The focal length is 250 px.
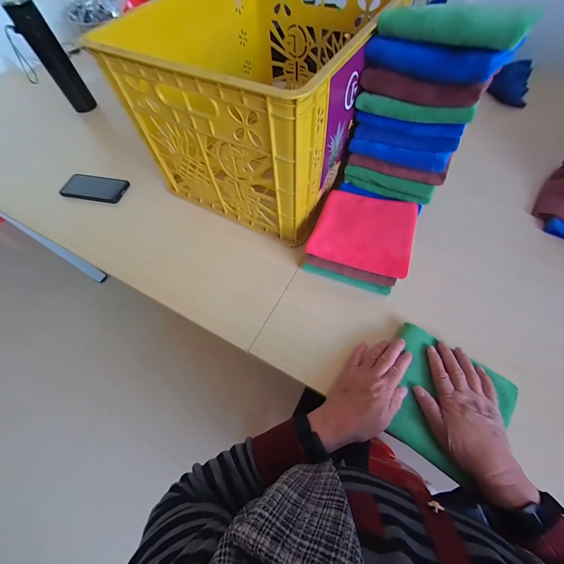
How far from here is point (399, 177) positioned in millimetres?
479

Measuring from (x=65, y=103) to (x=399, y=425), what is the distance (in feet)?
4.421

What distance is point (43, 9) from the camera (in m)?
1.020

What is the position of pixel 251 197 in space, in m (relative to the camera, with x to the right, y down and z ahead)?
(-0.057, -0.159, 0.473)

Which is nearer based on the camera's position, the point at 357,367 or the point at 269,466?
the point at 269,466

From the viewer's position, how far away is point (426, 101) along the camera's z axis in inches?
14.64

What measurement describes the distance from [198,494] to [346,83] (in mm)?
589

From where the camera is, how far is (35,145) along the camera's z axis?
90.7 cm

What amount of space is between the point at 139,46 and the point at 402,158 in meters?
0.484

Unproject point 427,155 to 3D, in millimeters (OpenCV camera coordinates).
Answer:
(242, -212, 420)

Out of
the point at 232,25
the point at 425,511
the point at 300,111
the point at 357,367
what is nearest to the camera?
the point at 425,511

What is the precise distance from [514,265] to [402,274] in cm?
45.6

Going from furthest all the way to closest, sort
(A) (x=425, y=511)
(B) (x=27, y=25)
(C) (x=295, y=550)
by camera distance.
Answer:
1. (B) (x=27, y=25)
2. (A) (x=425, y=511)
3. (C) (x=295, y=550)

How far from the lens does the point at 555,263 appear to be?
0.534m

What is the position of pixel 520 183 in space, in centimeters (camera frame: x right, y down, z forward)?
(62.0, -25.7, 65.4)

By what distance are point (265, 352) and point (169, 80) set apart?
430 millimetres

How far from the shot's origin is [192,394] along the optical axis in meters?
1.599

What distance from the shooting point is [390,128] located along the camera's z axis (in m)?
0.428

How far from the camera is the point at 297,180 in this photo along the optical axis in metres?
0.408

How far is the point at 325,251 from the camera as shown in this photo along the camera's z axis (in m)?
0.432

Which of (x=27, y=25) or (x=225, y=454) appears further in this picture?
(x=27, y=25)

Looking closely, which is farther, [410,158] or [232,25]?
[232,25]

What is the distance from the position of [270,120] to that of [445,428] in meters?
0.455
